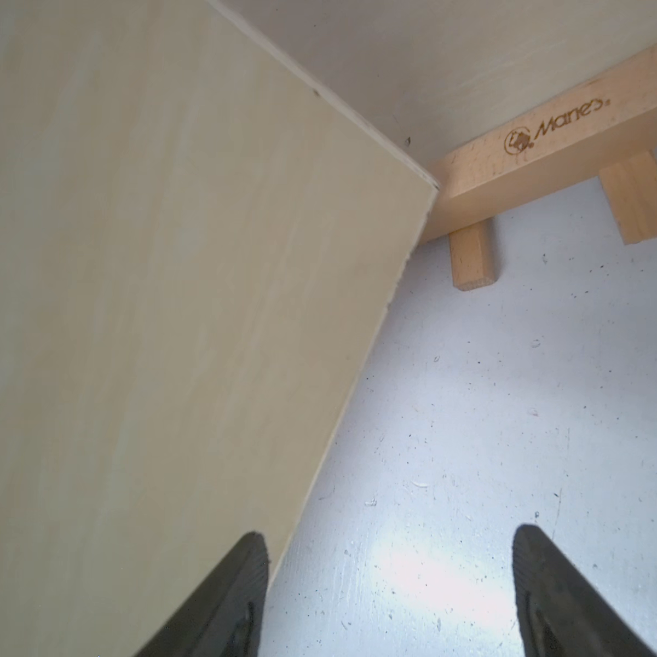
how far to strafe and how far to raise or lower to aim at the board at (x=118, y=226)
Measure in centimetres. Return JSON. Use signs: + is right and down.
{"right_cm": -8.2, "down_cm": -6.5}
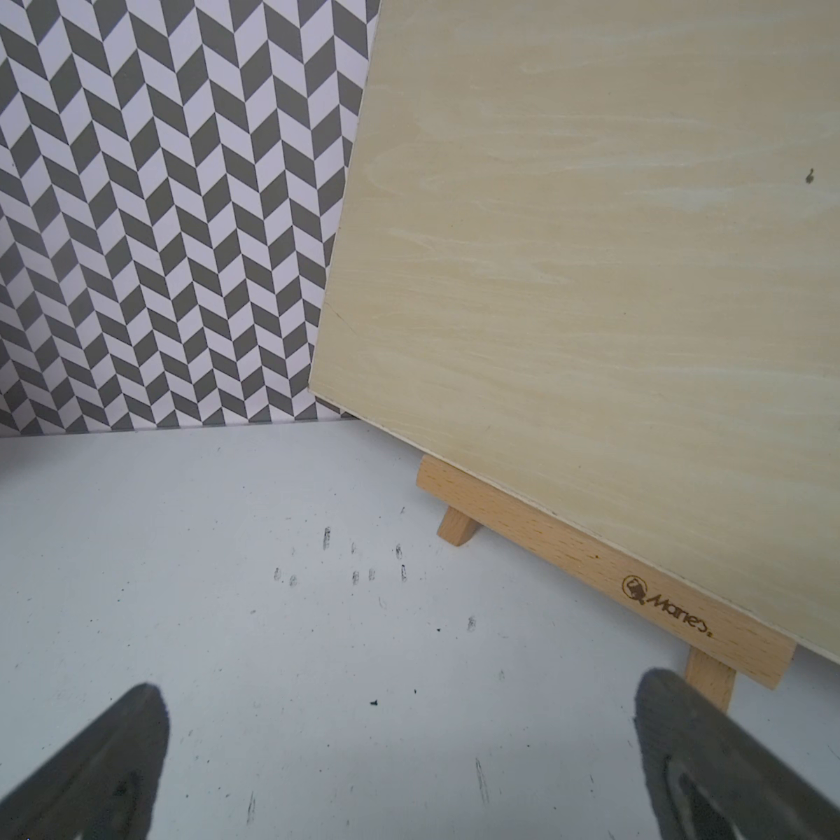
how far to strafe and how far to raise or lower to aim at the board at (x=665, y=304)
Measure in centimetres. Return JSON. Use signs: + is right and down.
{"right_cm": 13.3, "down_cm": -4.1}
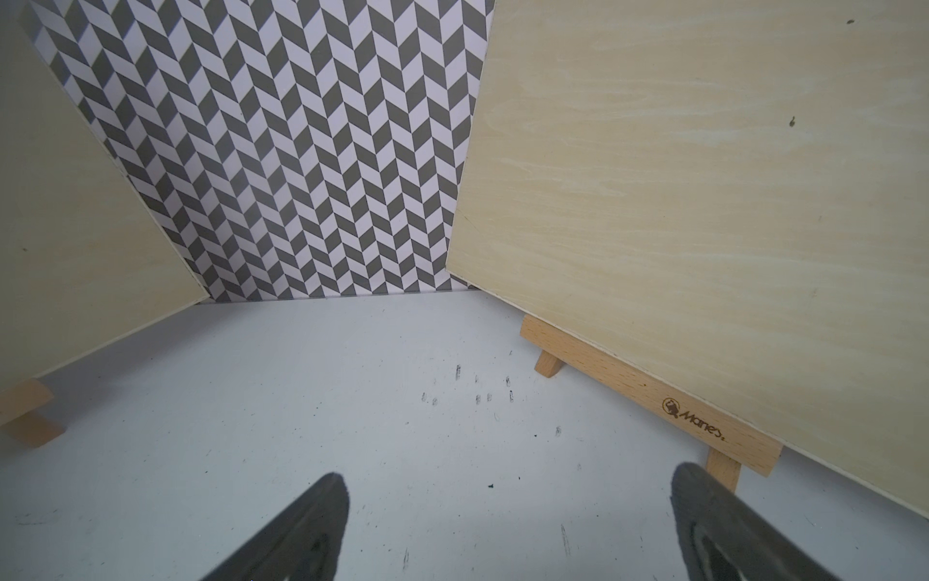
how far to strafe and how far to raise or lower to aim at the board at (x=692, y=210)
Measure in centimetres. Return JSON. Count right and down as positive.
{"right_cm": 13.3, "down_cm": -4.1}
